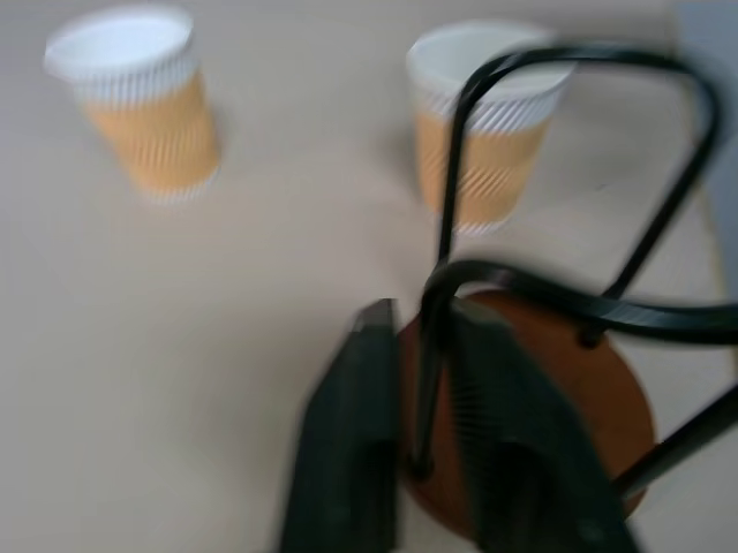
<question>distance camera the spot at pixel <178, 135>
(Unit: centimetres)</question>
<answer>About 24.4 centimeters from the camera.</answer>
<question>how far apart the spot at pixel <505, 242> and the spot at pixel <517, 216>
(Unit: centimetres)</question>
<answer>I get 2.2 centimeters.</answer>
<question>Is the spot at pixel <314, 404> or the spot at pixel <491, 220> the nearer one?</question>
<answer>The spot at pixel <314, 404> is nearer.</answer>
